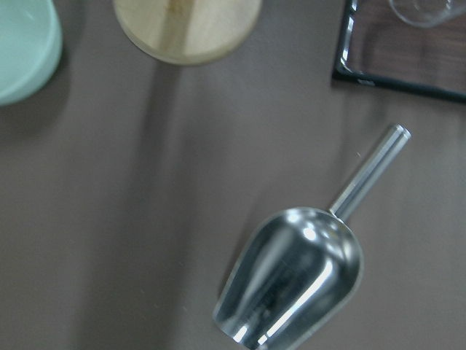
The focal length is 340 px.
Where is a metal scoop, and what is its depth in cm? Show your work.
Position in the image: (296, 273)
Endpoints: (293, 208), (360, 276)
Apparent span = sqrt((360 - 293)^2 + (276 - 208)^2) = 95 px
Real span: about 8.1 cm
Depth = focal length * real span / apparent span = 340 * 8.1 / 95 = 29.0 cm
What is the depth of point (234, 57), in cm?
34.3
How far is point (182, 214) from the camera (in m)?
0.326
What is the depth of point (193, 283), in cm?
31.9
